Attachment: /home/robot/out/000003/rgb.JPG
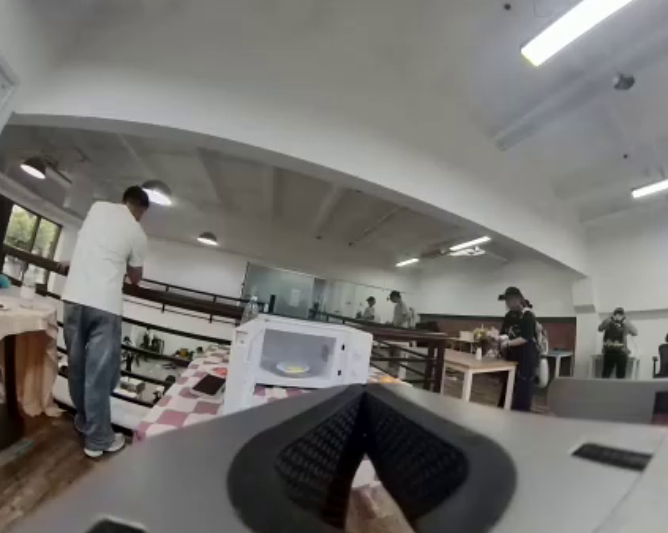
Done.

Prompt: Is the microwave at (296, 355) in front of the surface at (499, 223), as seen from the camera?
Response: Yes.

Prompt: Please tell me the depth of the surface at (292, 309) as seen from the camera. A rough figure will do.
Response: ~519cm.

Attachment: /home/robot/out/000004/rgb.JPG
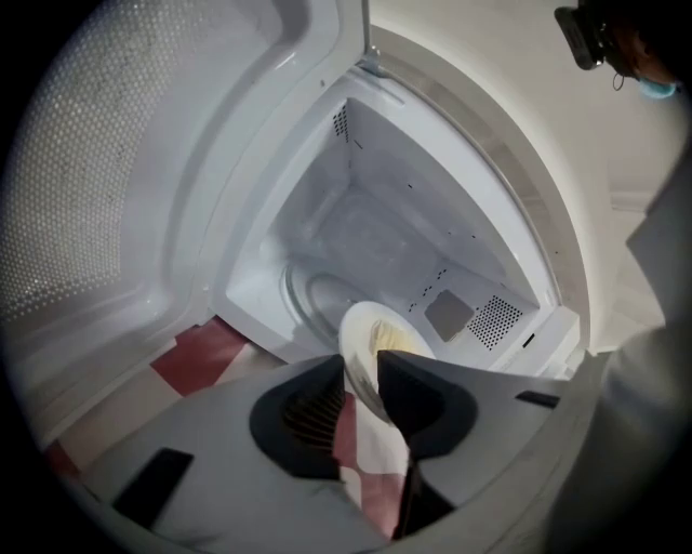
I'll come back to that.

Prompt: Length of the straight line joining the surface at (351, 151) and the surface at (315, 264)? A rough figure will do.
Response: ~19cm.

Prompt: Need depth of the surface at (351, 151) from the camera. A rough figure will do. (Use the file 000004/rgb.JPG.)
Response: ~16cm.

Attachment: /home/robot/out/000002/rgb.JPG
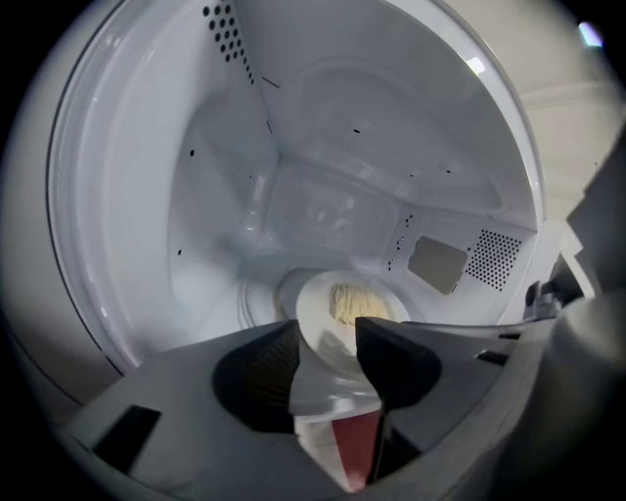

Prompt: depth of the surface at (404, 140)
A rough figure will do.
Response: ~11cm.

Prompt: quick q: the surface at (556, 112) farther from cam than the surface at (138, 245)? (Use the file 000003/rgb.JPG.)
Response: Yes.

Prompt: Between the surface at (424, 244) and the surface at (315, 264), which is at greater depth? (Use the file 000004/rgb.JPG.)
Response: The surface at (424, 244).

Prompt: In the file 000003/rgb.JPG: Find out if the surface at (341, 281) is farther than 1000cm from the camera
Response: No.

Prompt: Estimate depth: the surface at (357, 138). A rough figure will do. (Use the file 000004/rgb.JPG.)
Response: ~13cm.

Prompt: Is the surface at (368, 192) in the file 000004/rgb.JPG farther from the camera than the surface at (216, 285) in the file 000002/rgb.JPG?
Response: Yes.

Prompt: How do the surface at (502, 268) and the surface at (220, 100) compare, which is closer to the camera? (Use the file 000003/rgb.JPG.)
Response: The surface at (220, 100).

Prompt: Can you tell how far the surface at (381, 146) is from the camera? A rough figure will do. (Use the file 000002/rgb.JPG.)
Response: ~14cm.

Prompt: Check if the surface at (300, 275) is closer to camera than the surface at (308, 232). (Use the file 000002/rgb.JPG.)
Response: Yes.

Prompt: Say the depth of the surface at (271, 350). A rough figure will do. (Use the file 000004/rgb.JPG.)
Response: ~13cm.

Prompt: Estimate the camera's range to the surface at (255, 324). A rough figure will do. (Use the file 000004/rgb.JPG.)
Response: ~12cm.

